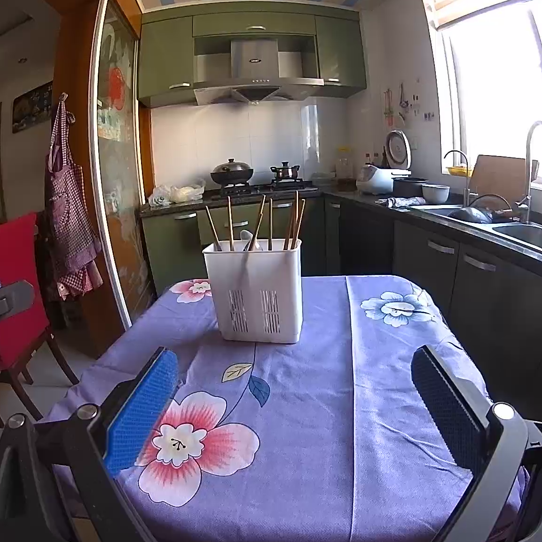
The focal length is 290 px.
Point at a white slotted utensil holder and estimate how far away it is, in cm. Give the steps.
Position in the image: (257, 288)
Edges: (211, 292), (300, 290)
Size in pixels = √((300 - 211)² + (292 - 290)²) = 89 px
True size ≈ 14.0 cm
Distance = focal length × true size / size in pixels = 290 × 14.0 / 89 = 45.6 cm
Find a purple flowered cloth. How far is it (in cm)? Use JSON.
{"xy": [317, 385], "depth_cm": 36.3}
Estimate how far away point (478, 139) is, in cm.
127.8
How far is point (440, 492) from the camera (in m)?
0.188
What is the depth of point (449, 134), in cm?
142.9
